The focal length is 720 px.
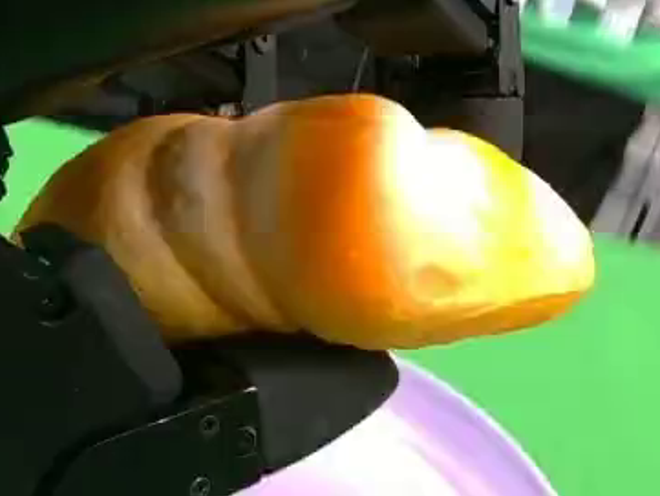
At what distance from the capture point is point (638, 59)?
2.758 ft

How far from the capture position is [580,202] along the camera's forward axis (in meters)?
0.974

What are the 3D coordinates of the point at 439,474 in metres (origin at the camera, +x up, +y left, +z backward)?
(-0.078, -0.038, -0.254)

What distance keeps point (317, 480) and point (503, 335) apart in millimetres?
142

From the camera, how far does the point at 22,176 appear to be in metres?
0.397

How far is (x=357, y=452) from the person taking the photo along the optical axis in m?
0.258

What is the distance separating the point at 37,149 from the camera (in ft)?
1.400

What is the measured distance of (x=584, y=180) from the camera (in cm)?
95.2

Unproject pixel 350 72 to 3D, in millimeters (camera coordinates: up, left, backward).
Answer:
(213, -25, -859)

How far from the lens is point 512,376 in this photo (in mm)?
325

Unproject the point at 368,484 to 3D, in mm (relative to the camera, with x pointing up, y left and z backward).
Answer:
(-78, -13, -248)

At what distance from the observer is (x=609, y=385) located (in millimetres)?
336

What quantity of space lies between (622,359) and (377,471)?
16.9cm

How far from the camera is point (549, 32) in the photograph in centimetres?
84.4

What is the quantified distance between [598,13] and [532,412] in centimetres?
75.3

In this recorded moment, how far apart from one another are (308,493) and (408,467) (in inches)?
1.44
